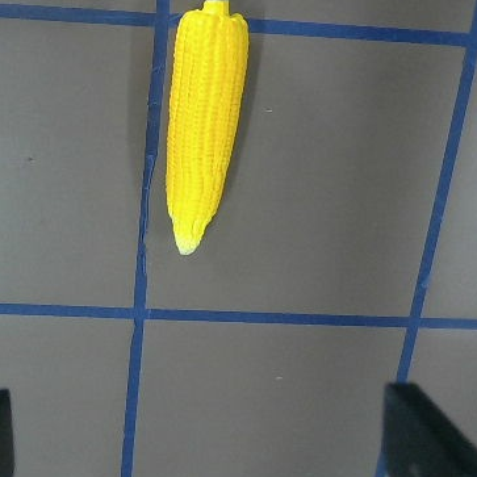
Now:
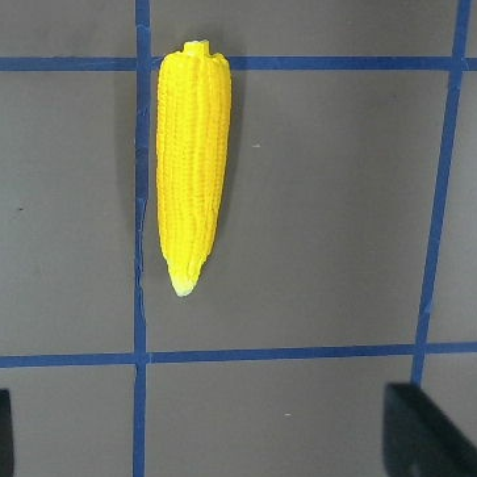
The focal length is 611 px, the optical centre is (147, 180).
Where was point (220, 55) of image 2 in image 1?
[239, 16]
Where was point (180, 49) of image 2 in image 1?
[200, 6]
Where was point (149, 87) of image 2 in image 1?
[166, 44]
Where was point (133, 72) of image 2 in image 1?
[151, 28]
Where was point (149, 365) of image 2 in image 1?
[147, 321]
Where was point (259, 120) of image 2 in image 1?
[273, 84]
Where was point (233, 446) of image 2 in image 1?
[224, 405]
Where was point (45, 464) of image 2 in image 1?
[39, 411]
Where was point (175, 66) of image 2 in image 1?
[194, 23]
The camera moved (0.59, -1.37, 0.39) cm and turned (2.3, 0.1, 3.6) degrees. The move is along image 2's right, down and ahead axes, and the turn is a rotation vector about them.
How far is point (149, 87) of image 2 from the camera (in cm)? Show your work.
Same point in image 1: (166, 44)
Lens distortion: small
Without the rotation = (166, 44) rotated by (-2.3, -0.1, -3.6) degrees = (157, 69)
Disparity in y = 69 − 87 = -18 px
Pixels from centre = 69 − 180 = -111 px
Depth = (focal length × move down − pixels from centre × move ahead) ÷ disparity = (611 × (-1.37) − (-111) × 0.39) ÷ (-18) = (-837.07 − (-43.29)) ÷ (-18) = -793.78 ÷ (-18) = 44.1 cm
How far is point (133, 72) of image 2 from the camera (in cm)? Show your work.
Same point in image 1: (151, 28)
Lens distortion: small
Without the rotation = (151, 28) rotated by (-2.3, -0.1, -3.6) degrees = (141, 54)
Disparity in y = 54 − 72 = -18 px
Pixels from centre = 54 − 180 = -126 px
Depth = (focal length × move down − pixels from centre × move ahead) ÷ disparity = (611 × (-1.37) − (-126) × 0.39) ÷ (-18) = (-837.07 − (-49.14)) ÷ (-18) = -787.93 ÷ (-18) = 43.8 cm
